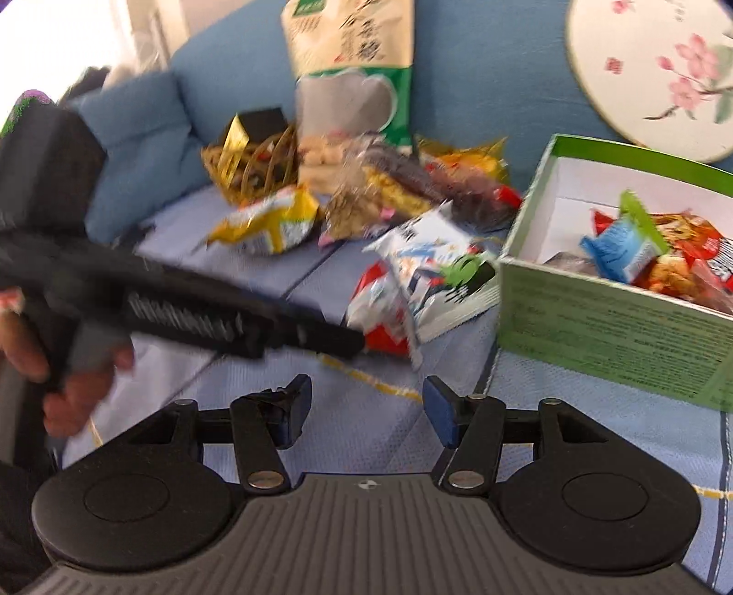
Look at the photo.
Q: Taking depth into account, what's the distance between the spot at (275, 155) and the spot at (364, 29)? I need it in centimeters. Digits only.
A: 19.4
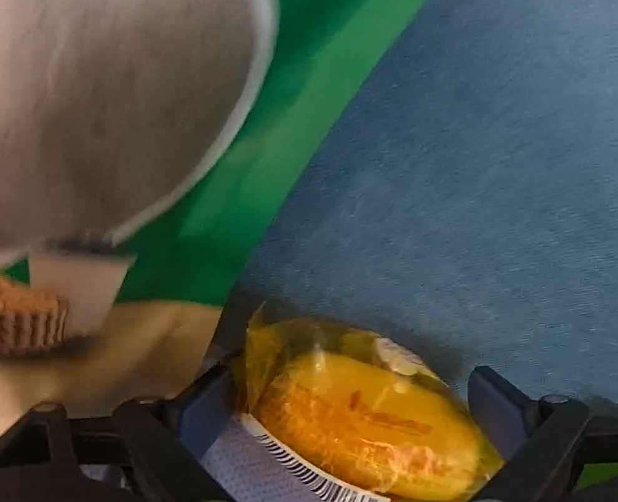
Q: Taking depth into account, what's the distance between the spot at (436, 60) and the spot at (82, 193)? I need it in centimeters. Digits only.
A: 8.9
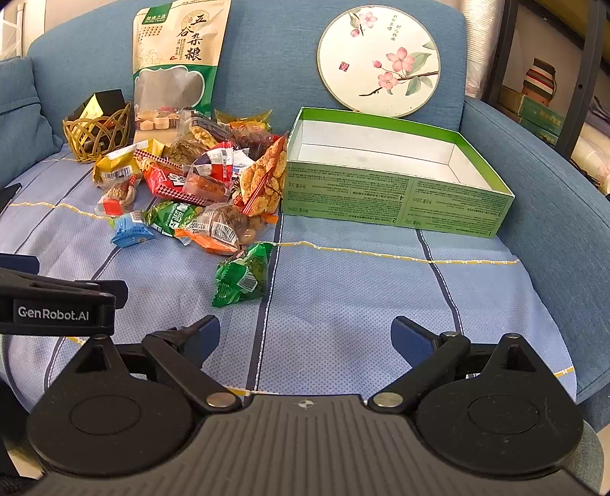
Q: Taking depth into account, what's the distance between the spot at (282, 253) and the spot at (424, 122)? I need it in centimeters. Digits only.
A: 36.7
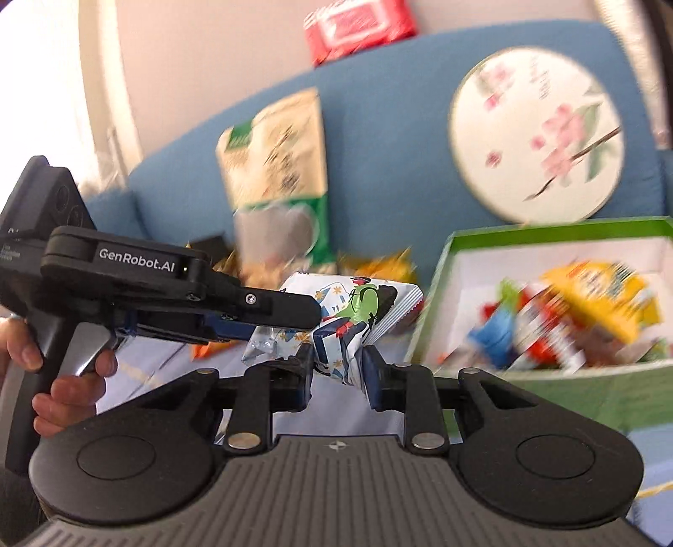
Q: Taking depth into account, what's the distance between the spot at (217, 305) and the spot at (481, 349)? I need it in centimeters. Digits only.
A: 17.3
